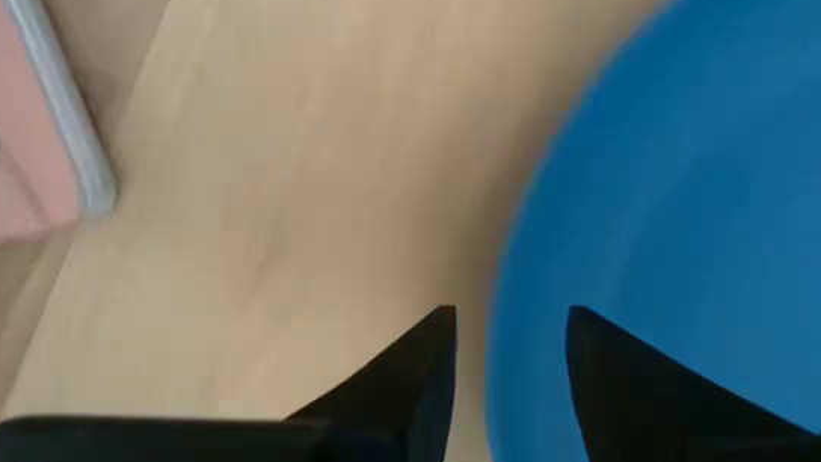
From fingertips to the pink card seen at [17, 132], what's the distance in centimetres? Just the number.
12.3
